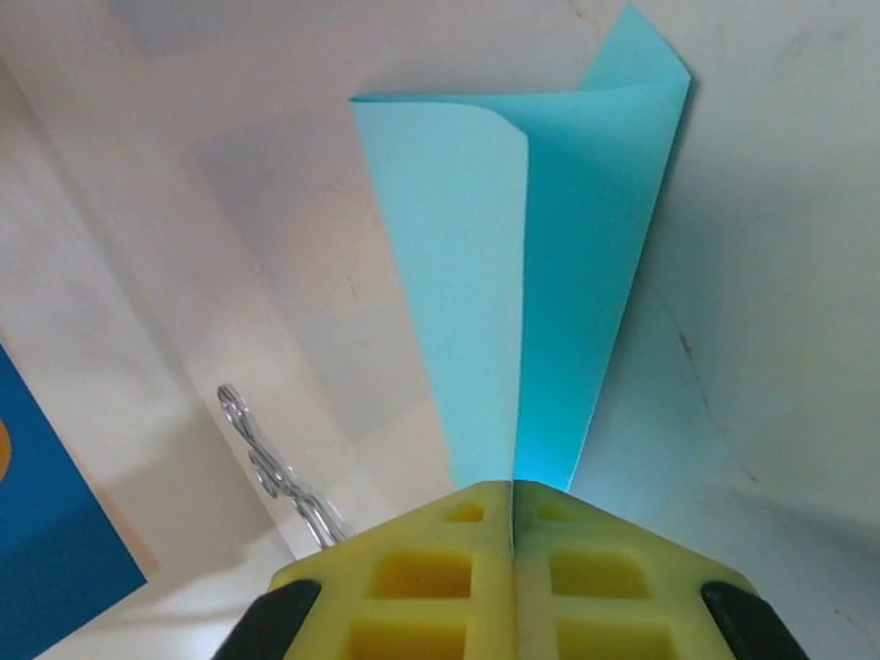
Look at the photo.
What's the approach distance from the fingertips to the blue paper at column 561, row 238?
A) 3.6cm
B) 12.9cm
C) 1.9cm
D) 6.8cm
C
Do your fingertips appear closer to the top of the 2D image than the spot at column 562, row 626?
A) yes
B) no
A
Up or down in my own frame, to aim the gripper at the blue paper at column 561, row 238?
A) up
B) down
A
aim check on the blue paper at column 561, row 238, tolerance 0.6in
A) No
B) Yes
A
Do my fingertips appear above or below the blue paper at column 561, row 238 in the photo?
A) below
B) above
A
